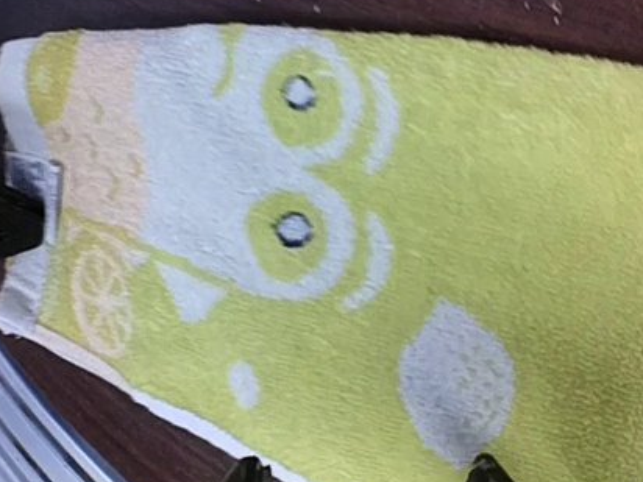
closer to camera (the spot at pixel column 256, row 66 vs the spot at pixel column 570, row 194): the spot at pixel column 570, row 194
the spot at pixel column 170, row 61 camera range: 6 inches
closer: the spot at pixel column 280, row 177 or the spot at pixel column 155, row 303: the spot at pixel column 280, row 177
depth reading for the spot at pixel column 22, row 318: 8 inches
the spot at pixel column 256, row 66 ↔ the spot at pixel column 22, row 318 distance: 6 inches
